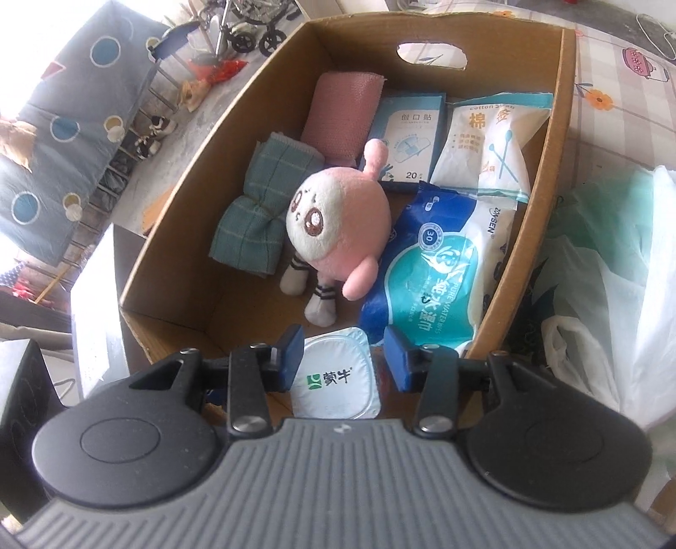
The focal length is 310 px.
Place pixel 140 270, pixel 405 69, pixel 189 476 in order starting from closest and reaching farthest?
1. pixel 189 476
2. pixel 140 270
3. pixel 405 69

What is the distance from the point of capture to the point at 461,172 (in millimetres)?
231

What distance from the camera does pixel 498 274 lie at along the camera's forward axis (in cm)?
18.5

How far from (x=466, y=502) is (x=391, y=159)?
27.3 cm

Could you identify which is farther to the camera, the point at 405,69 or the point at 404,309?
the point at 405,69

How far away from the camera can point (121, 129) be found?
1.571 metres

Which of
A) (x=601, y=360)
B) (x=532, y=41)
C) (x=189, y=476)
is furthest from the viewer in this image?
(x=532, y=41)

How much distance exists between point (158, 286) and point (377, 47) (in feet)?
1.090

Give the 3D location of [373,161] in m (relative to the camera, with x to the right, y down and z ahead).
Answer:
(0.024, -0.076, 0.240)

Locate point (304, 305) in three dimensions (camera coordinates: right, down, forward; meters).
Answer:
(-0.035, 0.043, 0.289)

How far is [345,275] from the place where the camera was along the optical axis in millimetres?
224

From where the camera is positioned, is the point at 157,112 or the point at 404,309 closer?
the point at 404,309

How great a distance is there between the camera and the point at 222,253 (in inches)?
11.11

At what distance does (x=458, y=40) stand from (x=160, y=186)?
67.49 inches

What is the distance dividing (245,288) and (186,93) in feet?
6.348

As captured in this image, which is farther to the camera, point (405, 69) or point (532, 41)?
point (405, 69)

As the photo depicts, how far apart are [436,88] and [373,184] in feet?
0.512

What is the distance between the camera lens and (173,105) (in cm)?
176.8

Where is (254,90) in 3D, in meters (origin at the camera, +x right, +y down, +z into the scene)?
(-0.088, -0.168, 0.275)

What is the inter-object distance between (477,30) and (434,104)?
0.090 meters

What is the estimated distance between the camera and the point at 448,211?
0.207 m

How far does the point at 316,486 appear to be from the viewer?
4.2cm

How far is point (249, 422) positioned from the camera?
57 mm
